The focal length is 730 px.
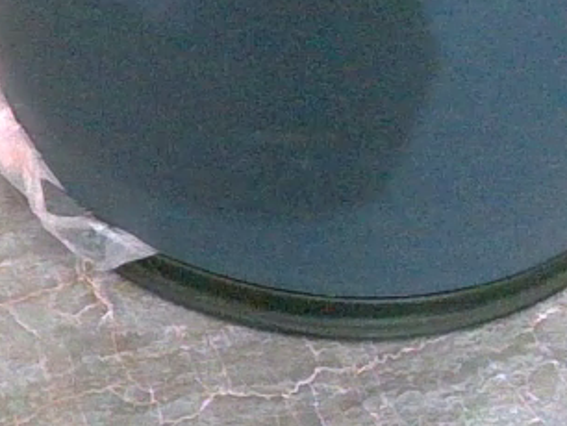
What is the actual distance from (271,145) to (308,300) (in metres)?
0.052

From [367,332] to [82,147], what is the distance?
89 mm

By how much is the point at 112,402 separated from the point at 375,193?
8.3 cm

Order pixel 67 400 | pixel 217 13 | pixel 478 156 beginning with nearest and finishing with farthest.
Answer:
pixel 217 13 < pixel 478 156 < pixel 67 400

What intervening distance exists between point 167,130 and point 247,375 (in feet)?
0.224

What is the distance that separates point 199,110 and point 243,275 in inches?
2.08

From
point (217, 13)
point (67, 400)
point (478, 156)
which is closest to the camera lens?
point (217, 13)

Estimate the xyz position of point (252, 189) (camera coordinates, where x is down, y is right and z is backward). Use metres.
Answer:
(-0.005, -0.007, -0.165)

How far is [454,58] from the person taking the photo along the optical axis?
5.29 inches

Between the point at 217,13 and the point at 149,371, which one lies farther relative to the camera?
the point at 149,371

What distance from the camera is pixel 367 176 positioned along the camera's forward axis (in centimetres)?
15.7

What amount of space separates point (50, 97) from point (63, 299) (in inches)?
2.23

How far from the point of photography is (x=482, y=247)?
18.2cm

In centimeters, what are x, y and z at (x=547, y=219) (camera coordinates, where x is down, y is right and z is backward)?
(0.1, 6.3, -18.4)

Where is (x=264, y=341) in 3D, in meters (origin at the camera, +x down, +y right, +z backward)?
(0.034, -0.006, -0.196)

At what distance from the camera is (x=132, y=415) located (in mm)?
178

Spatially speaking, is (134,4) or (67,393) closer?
(134,4)

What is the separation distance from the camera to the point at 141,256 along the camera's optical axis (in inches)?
7.68

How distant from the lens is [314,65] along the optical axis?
0.450 ft

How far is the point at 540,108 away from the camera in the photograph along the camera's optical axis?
14.8 cm

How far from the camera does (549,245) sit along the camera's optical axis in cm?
19.7

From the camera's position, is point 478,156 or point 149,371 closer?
point 478,156

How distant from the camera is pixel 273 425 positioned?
18.1 cm
